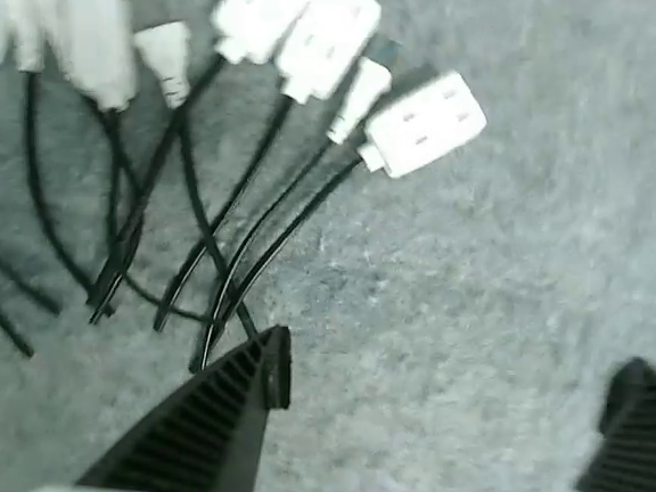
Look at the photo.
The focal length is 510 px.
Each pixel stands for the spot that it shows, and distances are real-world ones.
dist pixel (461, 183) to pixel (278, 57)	108 millimeters
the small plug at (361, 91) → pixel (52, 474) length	233 millimeters
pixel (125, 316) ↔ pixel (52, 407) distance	56 millimeters
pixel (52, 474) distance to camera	248 millimeters
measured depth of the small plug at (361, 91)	234 millimeters
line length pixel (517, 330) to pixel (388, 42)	152 millimeters
